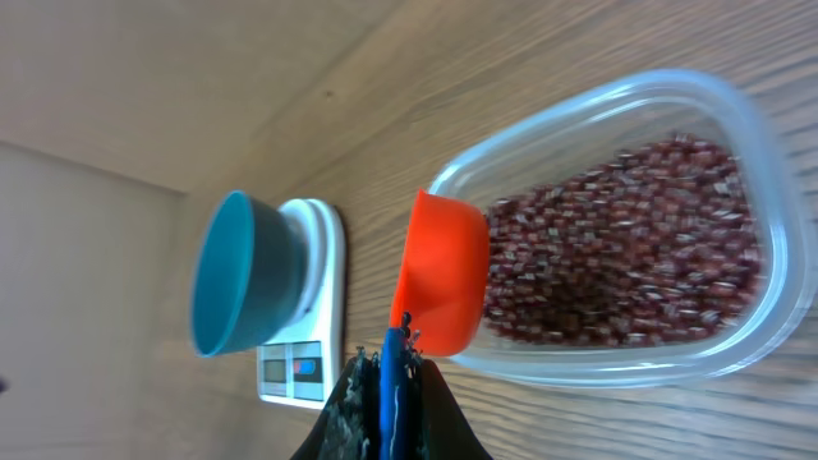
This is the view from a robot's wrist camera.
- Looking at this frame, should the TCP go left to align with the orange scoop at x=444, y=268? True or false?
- false
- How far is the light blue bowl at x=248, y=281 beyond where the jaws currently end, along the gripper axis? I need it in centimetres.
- 22.9 cm
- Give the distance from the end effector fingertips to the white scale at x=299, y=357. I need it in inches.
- 14.1 in
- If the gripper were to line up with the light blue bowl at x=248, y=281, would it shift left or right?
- left
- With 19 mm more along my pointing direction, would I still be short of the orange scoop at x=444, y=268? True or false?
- true
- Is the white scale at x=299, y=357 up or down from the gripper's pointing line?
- down
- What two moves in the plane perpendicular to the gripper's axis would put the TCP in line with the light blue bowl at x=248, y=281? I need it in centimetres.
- 13.5 cm to the left, 11.7 cm down
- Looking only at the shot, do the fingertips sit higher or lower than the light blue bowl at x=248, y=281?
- lower
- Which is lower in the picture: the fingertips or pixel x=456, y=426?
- pixel x=456, y=426
